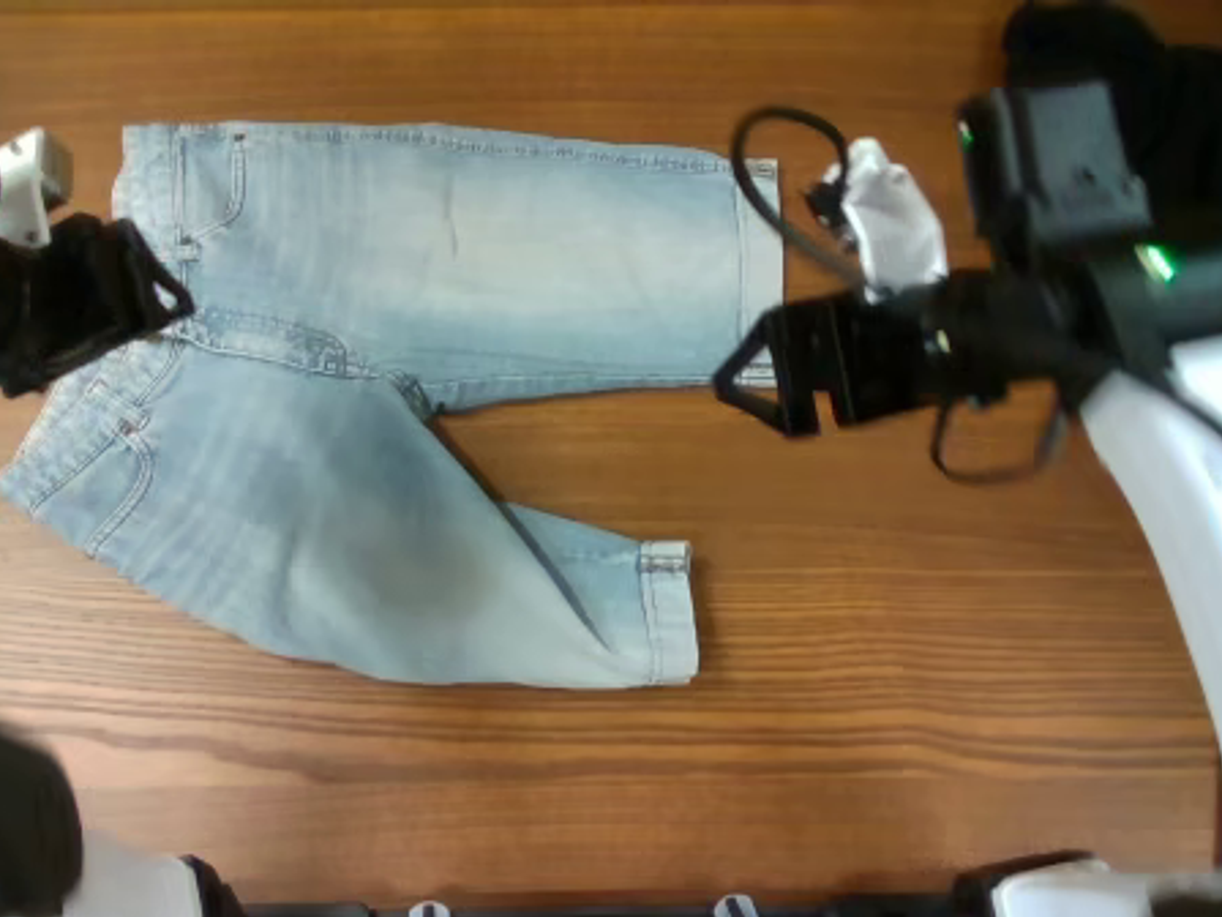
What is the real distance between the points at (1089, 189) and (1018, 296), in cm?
6.8
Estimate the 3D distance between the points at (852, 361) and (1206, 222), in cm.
17.3
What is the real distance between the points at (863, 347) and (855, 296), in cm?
2.6
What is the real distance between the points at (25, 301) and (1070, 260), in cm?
49.1
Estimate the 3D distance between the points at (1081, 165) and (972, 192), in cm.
5.2
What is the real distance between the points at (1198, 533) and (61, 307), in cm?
54.5
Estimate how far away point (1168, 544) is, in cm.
45.9
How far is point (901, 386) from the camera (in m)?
0.613
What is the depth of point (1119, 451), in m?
0.472
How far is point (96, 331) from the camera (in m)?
0.662
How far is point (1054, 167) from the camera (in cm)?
51.5
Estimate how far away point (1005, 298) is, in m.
0.502
